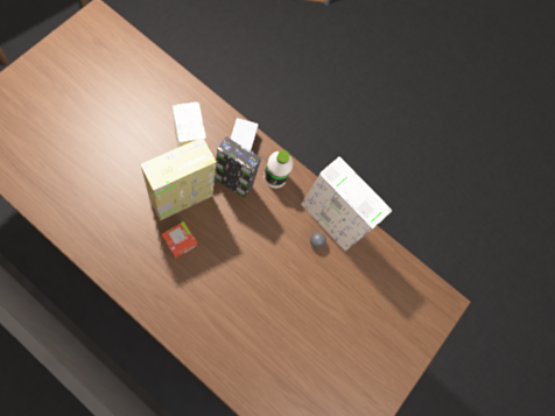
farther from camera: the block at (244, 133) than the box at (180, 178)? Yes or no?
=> Yes
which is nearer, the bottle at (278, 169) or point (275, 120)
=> The bottle at (278, 169)
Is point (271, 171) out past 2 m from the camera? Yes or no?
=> No
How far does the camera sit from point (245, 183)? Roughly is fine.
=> 1.2 m
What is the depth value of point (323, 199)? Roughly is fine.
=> 1.2 m
